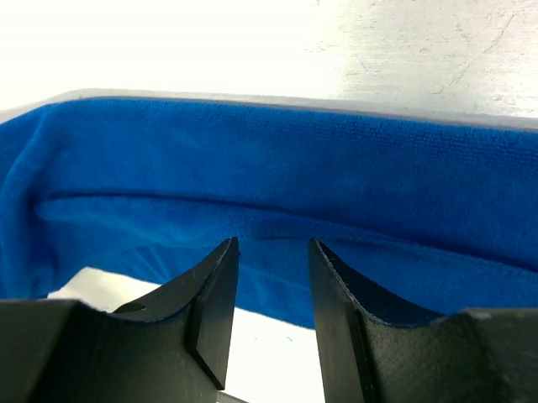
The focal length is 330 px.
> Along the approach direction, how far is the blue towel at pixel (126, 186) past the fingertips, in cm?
About 5.7 cm.
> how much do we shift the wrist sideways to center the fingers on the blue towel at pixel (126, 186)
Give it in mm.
Maybe 91 mm to the left.
